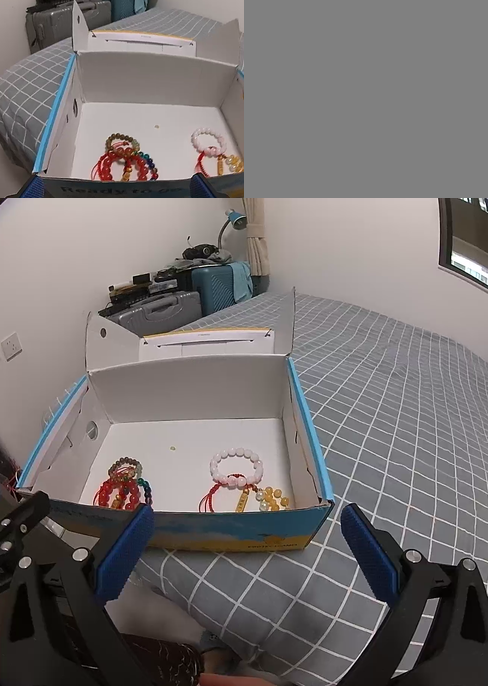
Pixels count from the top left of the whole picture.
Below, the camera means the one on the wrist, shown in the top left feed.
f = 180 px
1. does pixel x=142, y=21 sit further than 60 centimeters away from the lens
Write 1 for yes and 0 for no.
1
2. Which sits in front relative to the camera, pixel x=135, y=162 or pixel x=51, y=79? Answer in a sentence.
Between pixel x=135, y=162 and pixel x=51, y=79, the one more in the foreground is pixel x=135, y=162.
3. what depth is pixel x=160, y=149 at
Use cm. Answer in a sentence.
Measured from the camera, pixel x=160, y=149 is 29.9 centimeters away.
4. How far does the camera sit from pixel x=10, y=101 (cm)? Answer in a sentence.
Along the camera's viewing axis, pixel x=10, y=101 is 39.6 centimeters out.
